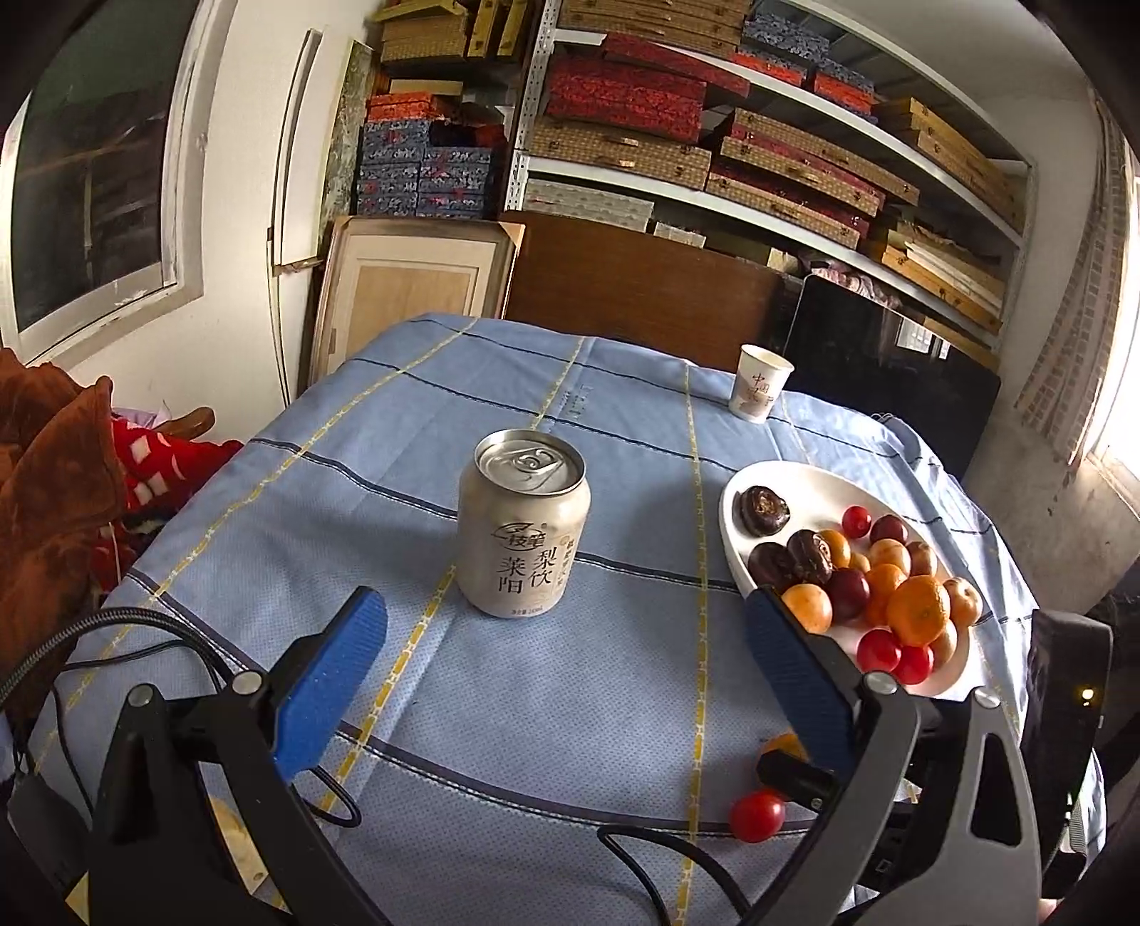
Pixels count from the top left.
**Question:** Which of the red cherry tomato near (881, 651) or the paper cup near (762, 374) could the wrist camera touch with a shorter straight move?
**Answer:** the red cherry tomato

**Question:** Of the two sideways gaps around the paper cup near (762, 374), is the gap to the left border the smaller one?
**Answer:** no

**Question:** Would pushing the red cherry tomato near (881, 651) away from the drink can near (524, 490) send it rightward in this image?
**Answer:** yes

**Question:** With pixel x growing to the right, is the x of the red cherry tomato near (881, 651) minus the x of the drink can near (524, 490) positive or negative?
**Answer:** positive

**Question:** Would it be incorrect to say the paper cup near (762, 374) sits farther from the lens than the drink can near (524, 490)?
**Answer:** no

